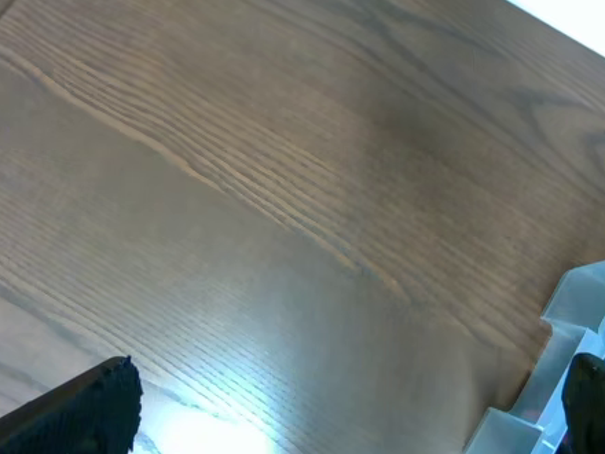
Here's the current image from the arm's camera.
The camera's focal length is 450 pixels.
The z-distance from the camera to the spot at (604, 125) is 47.1 cm.
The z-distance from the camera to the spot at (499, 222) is 45.8 cm.
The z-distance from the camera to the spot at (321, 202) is 46.0 cm.
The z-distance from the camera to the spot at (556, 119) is 47.2 cm.
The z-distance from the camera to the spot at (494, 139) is 46.9 cm.
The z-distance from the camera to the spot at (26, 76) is 47.6 cm.
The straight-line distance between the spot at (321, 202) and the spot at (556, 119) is 28.0 cm.
